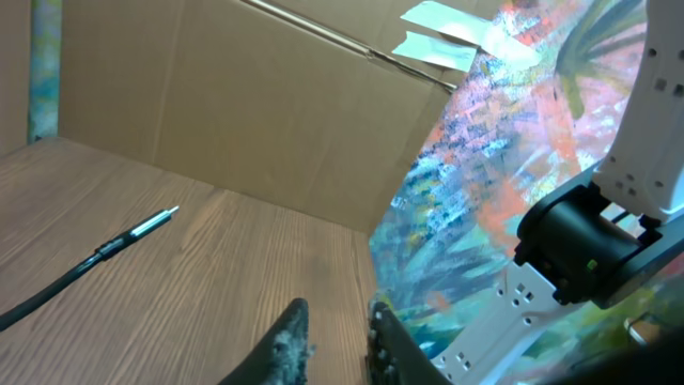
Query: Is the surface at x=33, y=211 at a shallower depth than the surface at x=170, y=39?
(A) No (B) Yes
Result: B
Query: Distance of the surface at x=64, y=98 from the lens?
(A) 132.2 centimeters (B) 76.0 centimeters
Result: B
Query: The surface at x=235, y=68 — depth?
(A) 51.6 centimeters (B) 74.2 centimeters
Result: B
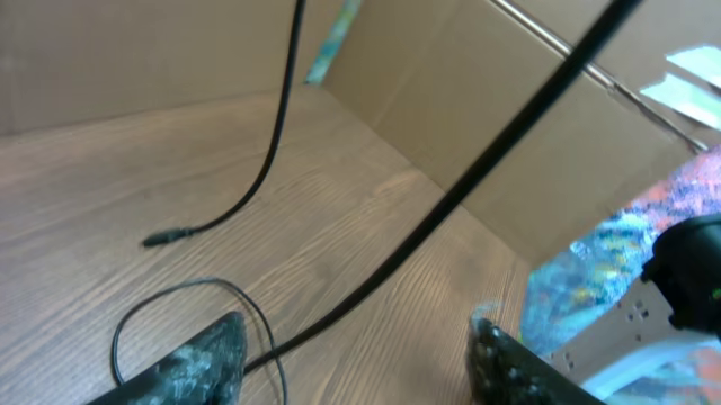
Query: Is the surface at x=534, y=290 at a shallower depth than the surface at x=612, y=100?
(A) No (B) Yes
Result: A
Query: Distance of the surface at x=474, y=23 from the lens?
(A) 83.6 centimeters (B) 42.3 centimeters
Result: A
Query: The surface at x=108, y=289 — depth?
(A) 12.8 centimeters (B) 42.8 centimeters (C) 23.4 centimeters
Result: B
